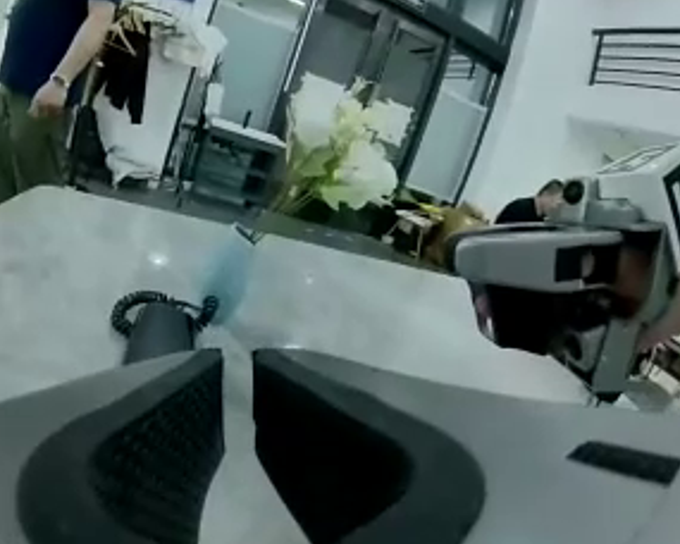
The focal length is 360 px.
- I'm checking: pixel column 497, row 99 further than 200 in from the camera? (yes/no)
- no
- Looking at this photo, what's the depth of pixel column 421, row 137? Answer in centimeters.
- Its depth is about 403.5 cm.
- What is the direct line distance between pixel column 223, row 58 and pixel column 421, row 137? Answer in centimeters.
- Looks like 238.5 cm.
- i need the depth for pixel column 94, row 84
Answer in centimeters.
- It's 209.7 cm away.
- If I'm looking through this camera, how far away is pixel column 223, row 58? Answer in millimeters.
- Close to 2814 mm.
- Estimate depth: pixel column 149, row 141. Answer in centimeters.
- Looks like 265.0 cm.
